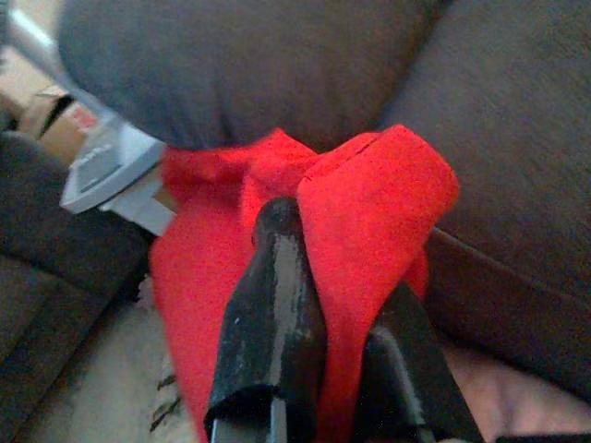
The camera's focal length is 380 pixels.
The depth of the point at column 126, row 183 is 57.4 cm.
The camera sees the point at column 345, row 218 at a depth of 6.3 cm.
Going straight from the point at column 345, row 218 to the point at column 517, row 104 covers 13.6 cm.
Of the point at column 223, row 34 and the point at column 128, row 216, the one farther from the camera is the point at column 128, row 216.
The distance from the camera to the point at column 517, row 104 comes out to 15.7 cm.
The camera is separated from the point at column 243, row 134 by 19.9 cm.
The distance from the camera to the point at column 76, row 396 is 94.4 cm.
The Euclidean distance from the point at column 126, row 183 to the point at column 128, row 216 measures 8.4 cm.
